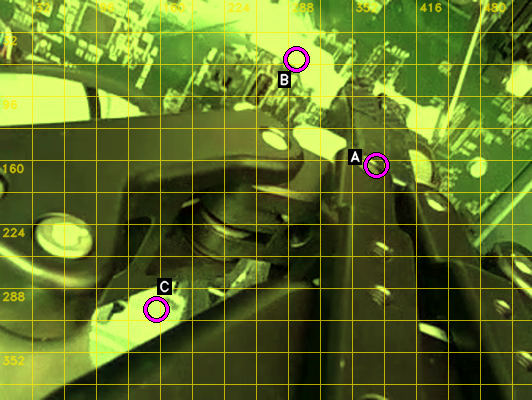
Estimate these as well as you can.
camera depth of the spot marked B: 0.22 metres
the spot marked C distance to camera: 0.18 metres
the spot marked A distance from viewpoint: 0.13 metres
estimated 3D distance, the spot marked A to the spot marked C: 0.08 metres
